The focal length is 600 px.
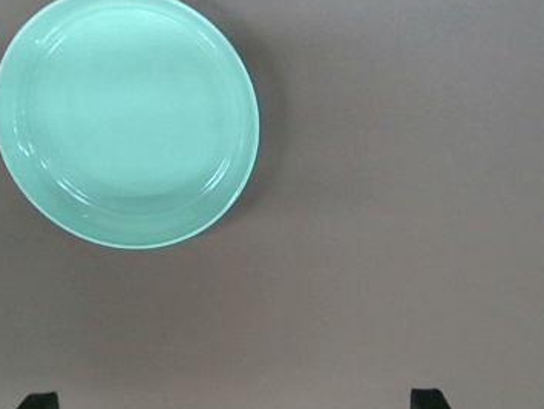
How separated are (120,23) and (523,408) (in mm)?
478

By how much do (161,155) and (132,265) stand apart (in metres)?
0.103

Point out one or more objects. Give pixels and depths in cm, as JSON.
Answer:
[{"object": "green plate", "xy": [129, 115], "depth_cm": 45.8}]

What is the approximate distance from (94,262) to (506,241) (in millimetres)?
344

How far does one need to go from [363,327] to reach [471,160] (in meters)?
0.169

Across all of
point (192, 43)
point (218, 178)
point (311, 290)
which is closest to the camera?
point (192, 43)

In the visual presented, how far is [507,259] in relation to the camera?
1.610 ft

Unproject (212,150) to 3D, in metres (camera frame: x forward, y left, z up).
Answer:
(0.464, 0.047, 0.042)

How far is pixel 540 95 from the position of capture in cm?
44.4

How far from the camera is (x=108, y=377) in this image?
54.3 centimetres

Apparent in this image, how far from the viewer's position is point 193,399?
548 millimetres

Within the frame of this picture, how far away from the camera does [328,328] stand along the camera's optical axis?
518 millimetres

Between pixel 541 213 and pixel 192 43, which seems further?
pixel 541 213

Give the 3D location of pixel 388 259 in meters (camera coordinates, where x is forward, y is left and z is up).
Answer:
(0.495, -0.097, -0.046)

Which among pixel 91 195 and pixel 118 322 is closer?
pixel 91 195

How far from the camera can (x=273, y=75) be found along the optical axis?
0.446 m

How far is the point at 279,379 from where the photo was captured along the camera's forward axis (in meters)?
0.538

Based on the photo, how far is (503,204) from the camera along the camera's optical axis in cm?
47.5
